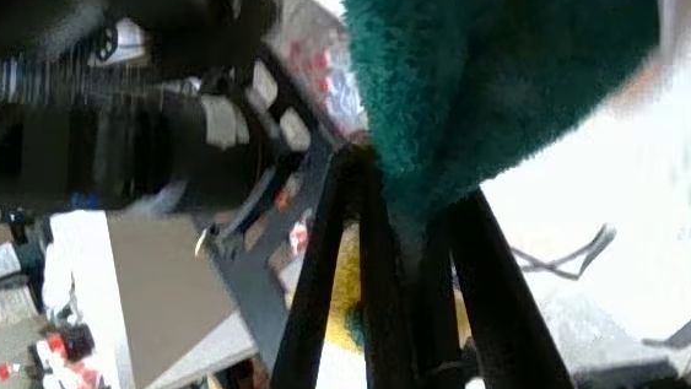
Input: Would you say the spot at pixel column 287, row 231 sits under 11 inches away from the camera?
1: Yes 2: No
Output: 2: No
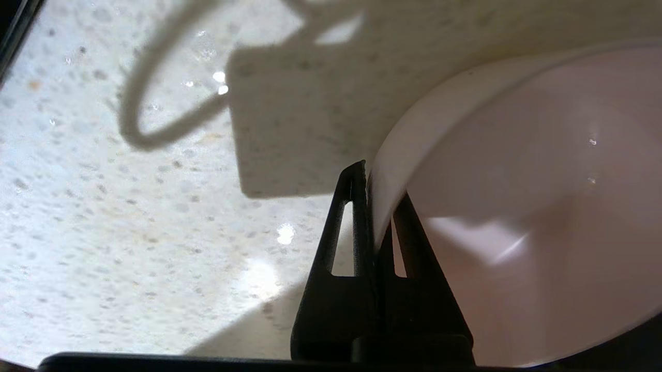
Input: Would you say the pink bowl at column 516, row 196 sits under 10 inches away from the camera?
1: Yes 2: No
Output: 1: Yes
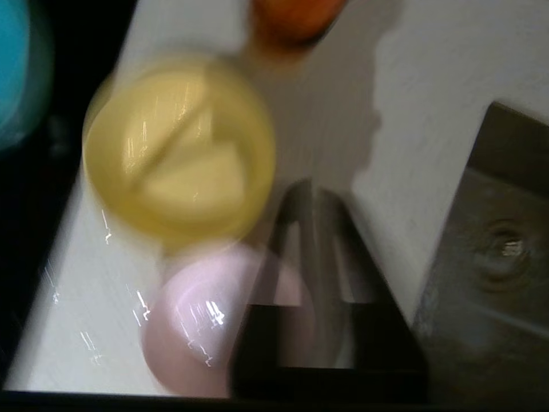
Input: Would you say the spot at pixel column 312, row 249 sits under 30 inches away from the camera?
1: Yes 2: No
Output: 1: Yes
